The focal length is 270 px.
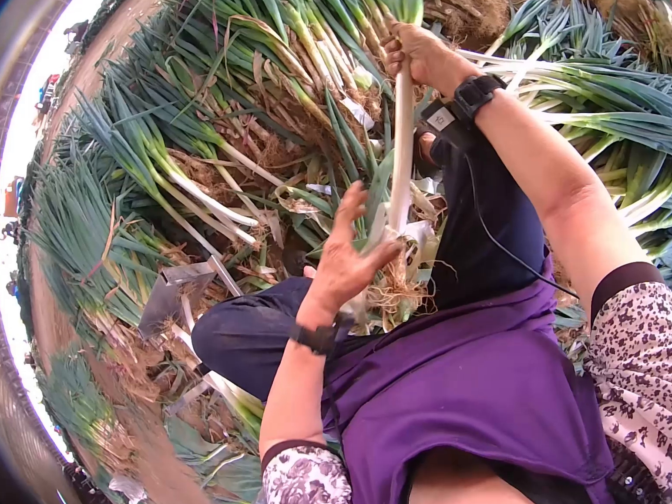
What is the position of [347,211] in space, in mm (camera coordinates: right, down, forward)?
(13, -49, 322)

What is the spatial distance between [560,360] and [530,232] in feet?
0.67

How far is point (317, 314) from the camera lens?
1.020 ft

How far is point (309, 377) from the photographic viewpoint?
0.992 ft

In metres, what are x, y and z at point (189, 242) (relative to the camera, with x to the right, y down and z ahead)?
(-0.556, -0.040, 0.906)

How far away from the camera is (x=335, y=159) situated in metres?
0.74

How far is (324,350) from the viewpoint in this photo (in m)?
0.32

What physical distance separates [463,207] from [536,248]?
12.6cm

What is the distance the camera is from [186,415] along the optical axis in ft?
3.66

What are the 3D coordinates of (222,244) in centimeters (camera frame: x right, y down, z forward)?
(-42.6, -3.0, 93.7)

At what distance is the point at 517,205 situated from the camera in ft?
0.98

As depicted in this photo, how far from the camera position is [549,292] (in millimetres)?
293

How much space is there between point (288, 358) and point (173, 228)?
81.7 cm

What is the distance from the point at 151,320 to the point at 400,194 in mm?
752

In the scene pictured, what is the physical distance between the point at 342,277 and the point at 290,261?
563 millimetres

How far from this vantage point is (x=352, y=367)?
14.44 inches

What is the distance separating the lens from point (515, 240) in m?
0.29
